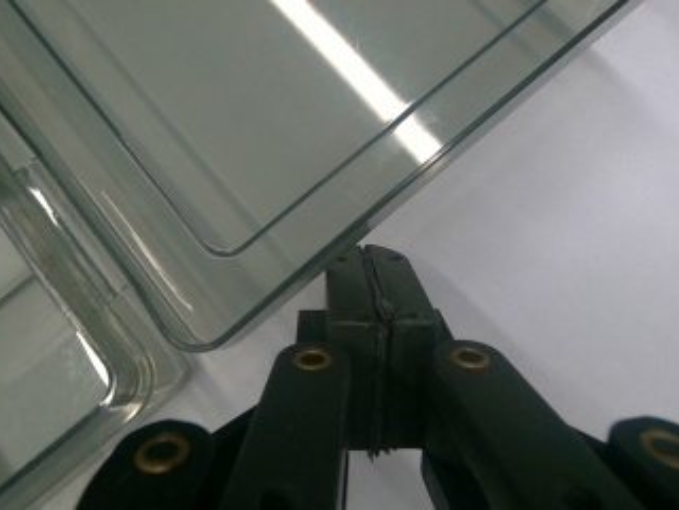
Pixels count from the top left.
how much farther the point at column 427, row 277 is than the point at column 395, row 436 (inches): 1.4
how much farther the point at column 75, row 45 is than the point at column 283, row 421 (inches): 2.6
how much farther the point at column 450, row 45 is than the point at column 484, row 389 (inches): 1.8
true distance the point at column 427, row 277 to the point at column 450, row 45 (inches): 2.2
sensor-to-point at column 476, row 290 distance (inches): 4.5
